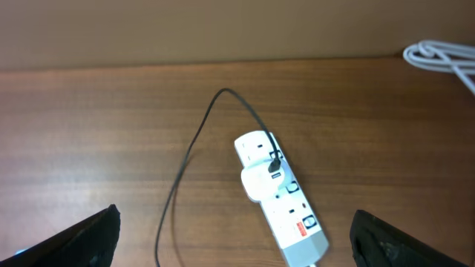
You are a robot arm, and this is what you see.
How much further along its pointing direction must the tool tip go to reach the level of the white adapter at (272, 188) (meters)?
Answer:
approx. 0.197 metres
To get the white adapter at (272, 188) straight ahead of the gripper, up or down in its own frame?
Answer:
down
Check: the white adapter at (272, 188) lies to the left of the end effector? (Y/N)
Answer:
N
